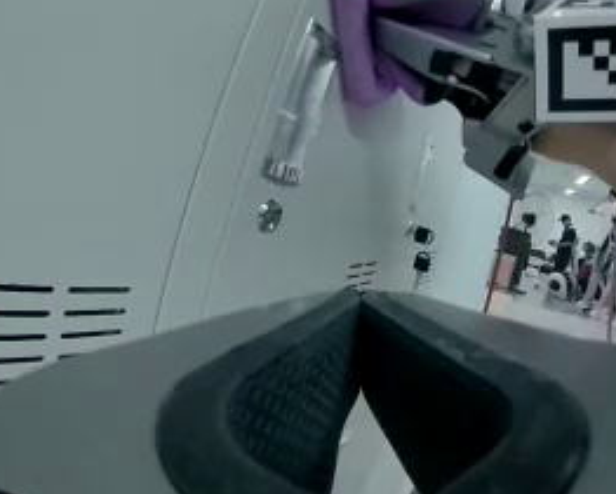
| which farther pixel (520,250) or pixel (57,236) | Pixel (520,250) |
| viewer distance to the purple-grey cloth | 20.5 cm |
